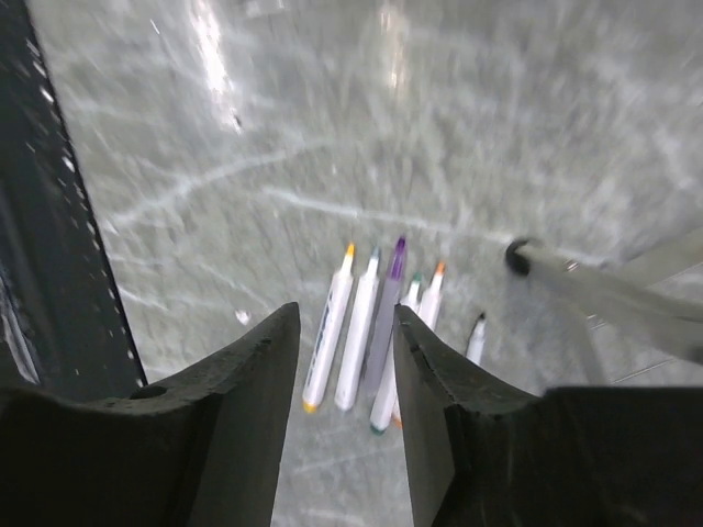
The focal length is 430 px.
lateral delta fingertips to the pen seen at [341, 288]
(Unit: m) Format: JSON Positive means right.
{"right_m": -0.006}
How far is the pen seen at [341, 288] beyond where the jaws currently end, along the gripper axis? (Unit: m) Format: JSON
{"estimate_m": 0.073}
